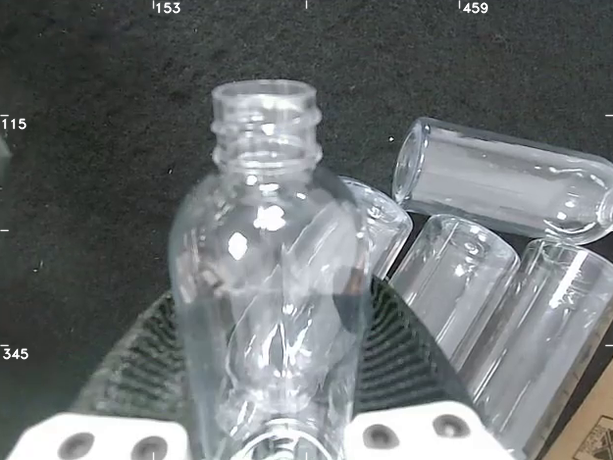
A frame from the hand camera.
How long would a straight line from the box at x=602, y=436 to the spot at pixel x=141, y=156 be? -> 23.3 cm.
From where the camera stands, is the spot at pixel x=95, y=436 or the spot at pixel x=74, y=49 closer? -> The spot at pixel x=95, y=436.
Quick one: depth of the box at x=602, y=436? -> 17.9 cm.
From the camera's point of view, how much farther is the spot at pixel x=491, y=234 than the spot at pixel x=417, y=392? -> 9.4 cm.
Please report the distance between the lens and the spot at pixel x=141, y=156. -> 21.2 cm.
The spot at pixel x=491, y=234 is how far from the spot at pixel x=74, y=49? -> 21.8 cm.
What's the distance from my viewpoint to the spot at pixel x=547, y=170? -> 19.2 cm.
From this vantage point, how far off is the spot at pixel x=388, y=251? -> 19.1 cm.
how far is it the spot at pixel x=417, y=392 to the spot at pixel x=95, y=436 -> 6.9 cm.
